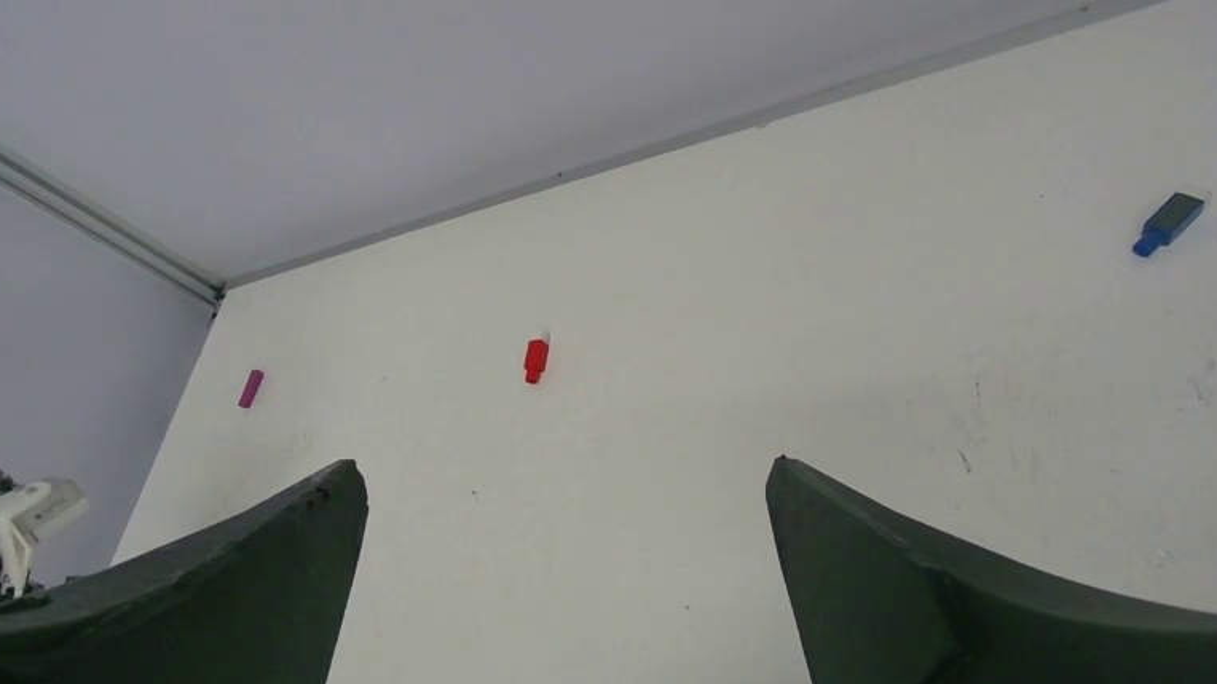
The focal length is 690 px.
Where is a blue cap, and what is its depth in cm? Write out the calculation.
Pixel: (1169, 222)
Endpoints: (1136, 254), (1193, 196)
Span in the image = sqrt((1193 - 1136)^2 + (254 - 196)^2) = 81 px
Real span: about 3.9 cm
Depth = focal length * real span / span in the image = 690 * 3.9 / 81 = 33.2 cm
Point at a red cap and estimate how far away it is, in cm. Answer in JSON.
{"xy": [535, 359], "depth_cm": 52.2}
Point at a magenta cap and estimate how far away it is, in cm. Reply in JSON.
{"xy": [251, 388], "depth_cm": 72.5}
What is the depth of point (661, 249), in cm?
52.2
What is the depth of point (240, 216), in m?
0.777
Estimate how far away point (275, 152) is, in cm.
67.8
